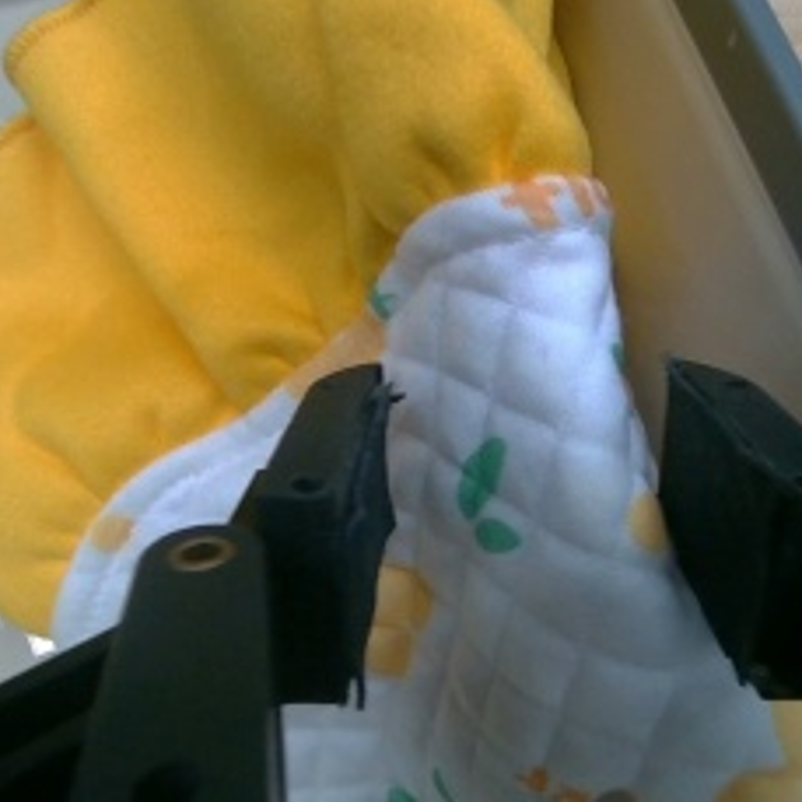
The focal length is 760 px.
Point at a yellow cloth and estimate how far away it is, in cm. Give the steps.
Pixel: (134, 257)
Edge pixels: (43, 20), (318, 346)
Apparent span = sqrt((318 - 43)^2 + (346 - 20)^2) = 426 px
Physical span ≈ 7.3 cm
Depth = focal length * physical span / apparent span = 760 * 7.3 / 426 = 13.0 cm
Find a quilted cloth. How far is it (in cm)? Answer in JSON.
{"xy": [558, 691], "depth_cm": 9.0}
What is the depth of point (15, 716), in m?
0.06
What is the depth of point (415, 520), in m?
0.10
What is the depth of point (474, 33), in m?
0.09
